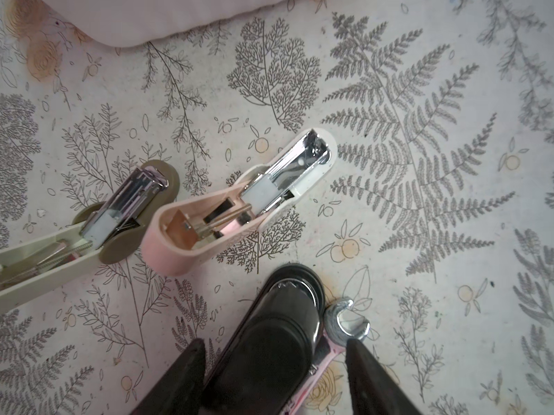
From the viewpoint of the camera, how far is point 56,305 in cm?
16.1

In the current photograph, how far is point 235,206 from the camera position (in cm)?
11.8

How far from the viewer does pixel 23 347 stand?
0.533 ft

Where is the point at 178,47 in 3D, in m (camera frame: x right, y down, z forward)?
(-0.067, -0.102, 0.164)

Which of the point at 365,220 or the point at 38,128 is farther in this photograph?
the point at 38,128

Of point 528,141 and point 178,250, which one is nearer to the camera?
point 178,250

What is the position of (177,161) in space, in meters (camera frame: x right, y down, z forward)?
(-0.067, -0.028, 0.157)

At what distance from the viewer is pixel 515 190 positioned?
129mm

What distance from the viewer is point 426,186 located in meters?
0.135

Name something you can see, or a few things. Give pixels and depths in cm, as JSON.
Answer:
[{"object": "beige stapler", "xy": [63, 247], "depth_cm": 12.7}, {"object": "black stapler", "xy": [268, 334], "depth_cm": 7.7}, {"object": "small wrench", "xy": [335, 329], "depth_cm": 13.1}, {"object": "pink stapler", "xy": [240, 212], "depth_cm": 11.7}, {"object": "bench", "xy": [460, 215], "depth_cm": 13.2}]

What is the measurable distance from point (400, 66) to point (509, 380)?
0.176m

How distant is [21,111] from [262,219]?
20.5 cm

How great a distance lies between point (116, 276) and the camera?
157 mm

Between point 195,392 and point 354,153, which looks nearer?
point 195,392

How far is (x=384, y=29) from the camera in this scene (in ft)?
0.478

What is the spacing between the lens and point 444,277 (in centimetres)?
13.0

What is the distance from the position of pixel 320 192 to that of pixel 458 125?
8.7 centimetres

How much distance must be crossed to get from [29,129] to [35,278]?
0.128 meters
